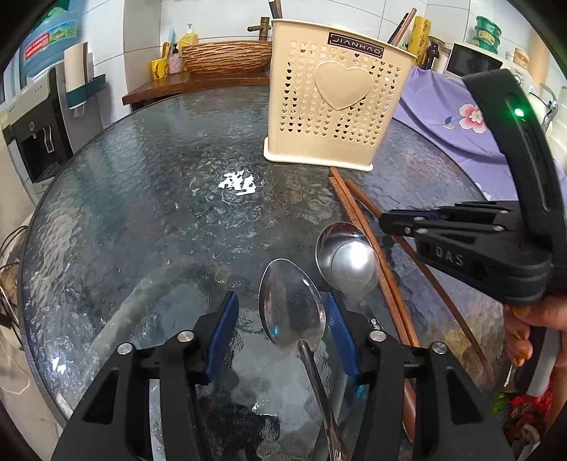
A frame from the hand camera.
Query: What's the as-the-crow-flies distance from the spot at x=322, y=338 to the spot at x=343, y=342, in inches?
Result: 1.7 inches.
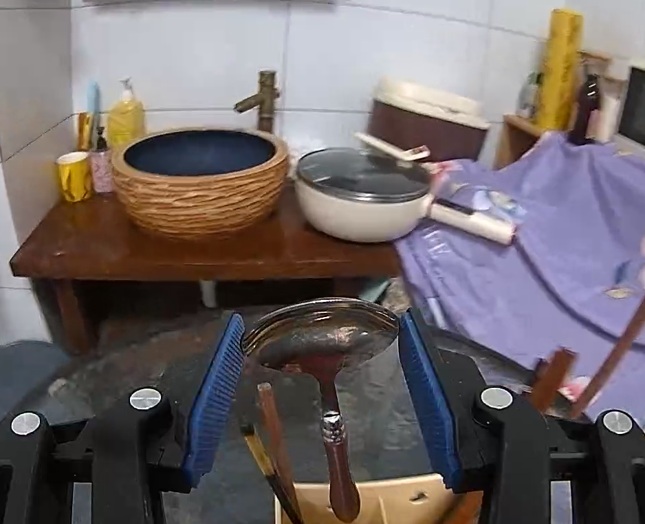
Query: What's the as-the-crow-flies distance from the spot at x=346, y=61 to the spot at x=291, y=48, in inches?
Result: 6.1 inches.
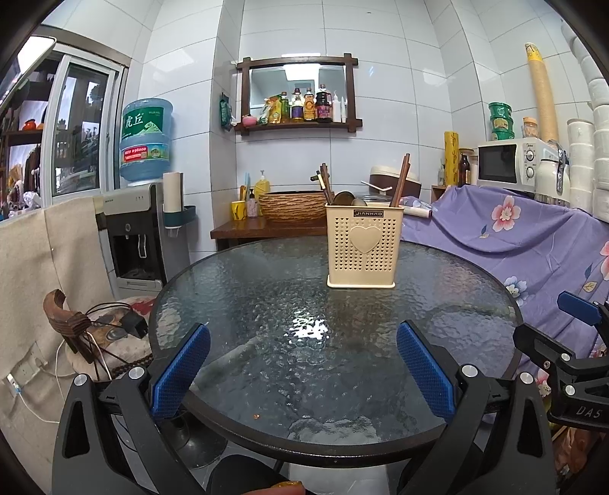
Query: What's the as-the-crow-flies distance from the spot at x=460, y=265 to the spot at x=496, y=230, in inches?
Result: 16.9 inches.
